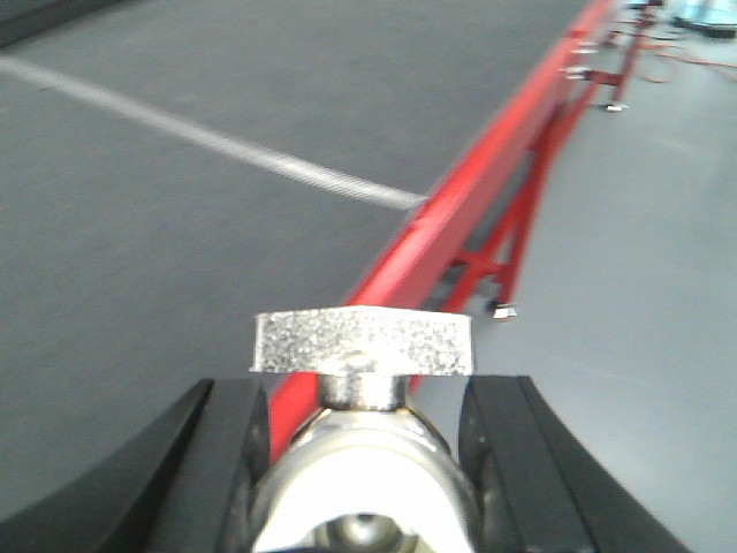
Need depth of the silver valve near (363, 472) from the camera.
9.5 cm
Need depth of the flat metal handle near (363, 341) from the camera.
11.4 cm
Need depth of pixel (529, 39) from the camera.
100.1 cm
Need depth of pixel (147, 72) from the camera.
91.6 cm
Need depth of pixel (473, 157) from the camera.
72.6 cm
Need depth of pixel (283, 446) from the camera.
42.2 cm
